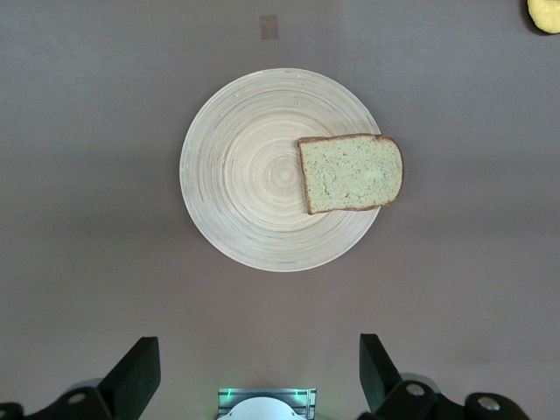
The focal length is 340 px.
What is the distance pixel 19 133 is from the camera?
50.0 cm

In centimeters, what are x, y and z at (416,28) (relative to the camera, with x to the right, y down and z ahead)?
(18.7, -26.0, 47.2)

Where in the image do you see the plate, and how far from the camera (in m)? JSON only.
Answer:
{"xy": [255, 175], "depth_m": 0.525}

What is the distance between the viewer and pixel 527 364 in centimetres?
66.6

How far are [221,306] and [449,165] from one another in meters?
0.451

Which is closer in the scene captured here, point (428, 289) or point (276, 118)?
point (276, 118)

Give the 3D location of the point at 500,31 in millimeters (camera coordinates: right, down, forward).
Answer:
(307, -257, 475)

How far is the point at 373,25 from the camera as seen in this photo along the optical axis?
1.542 ft

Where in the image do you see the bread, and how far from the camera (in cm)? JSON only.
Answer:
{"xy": [352, 171], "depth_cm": 48.8}

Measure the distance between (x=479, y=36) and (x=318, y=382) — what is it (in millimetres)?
650

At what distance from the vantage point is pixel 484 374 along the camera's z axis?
67.1 cm

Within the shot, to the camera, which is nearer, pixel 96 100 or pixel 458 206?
pixel 96 100

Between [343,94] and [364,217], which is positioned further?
[364,217]

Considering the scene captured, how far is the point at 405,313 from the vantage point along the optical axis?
62.1 cm

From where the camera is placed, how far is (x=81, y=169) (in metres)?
0.520

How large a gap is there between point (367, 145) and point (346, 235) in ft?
0.480

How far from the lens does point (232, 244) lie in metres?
0.535

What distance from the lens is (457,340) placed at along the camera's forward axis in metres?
0.643

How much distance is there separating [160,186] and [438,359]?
1.992 feet
